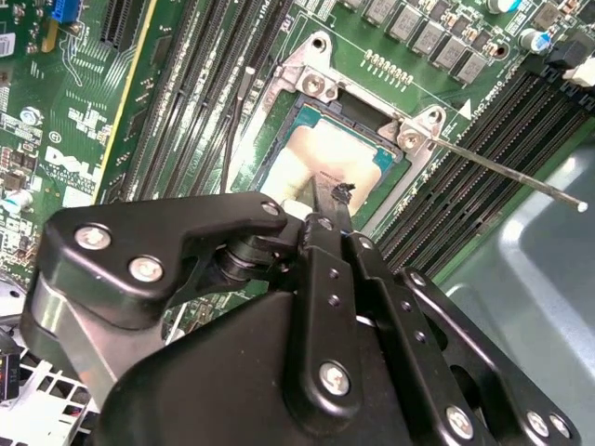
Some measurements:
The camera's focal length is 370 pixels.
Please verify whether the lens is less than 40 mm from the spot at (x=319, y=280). No
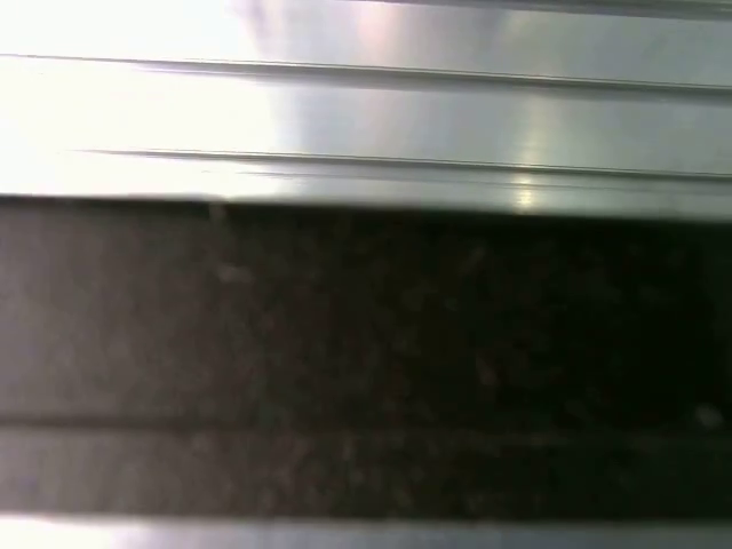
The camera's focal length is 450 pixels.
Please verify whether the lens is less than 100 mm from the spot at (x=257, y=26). No
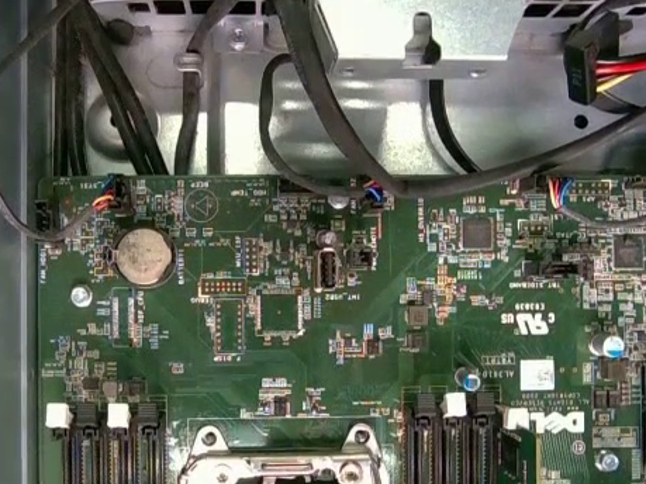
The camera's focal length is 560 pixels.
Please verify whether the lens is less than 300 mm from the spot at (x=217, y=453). Yes
